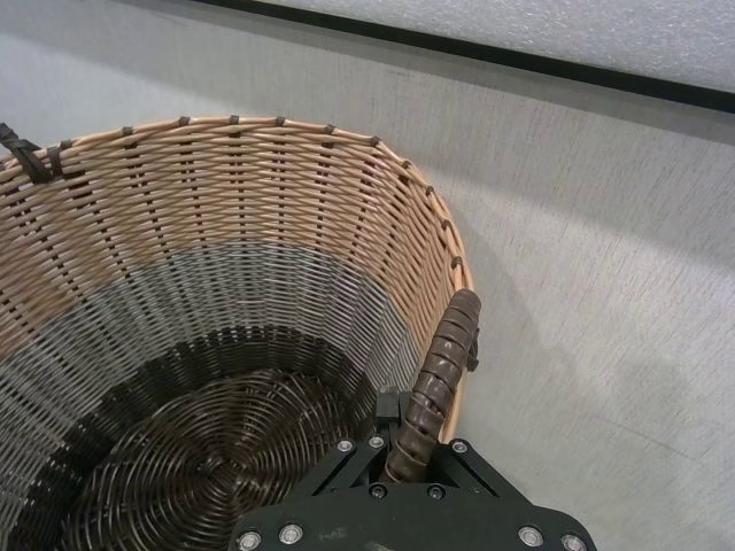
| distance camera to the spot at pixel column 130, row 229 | 0.359 meters |
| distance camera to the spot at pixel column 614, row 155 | 0.357 meters |
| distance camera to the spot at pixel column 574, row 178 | 0.384 meters |
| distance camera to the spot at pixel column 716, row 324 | 0.387 meters |
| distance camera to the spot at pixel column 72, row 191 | 0.329 meters |
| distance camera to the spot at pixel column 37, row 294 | 0.323 meters |
